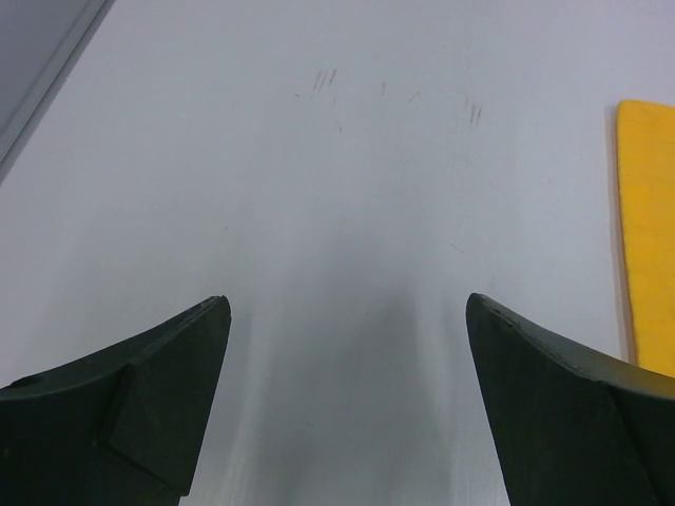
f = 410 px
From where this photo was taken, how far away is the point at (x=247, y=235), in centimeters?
The point at (x=247, y=235) sits about 21 centimeters away.
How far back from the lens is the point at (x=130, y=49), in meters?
Estimated at 0.27 meters.
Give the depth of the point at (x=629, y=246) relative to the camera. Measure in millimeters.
Looks like 199 millimeters.
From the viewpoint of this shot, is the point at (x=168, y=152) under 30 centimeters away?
Yes.
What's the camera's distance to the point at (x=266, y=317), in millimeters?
The camera is 192 millimeters from the point at (x=266, y=317).
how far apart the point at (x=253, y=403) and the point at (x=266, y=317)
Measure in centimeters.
~4 centimeters
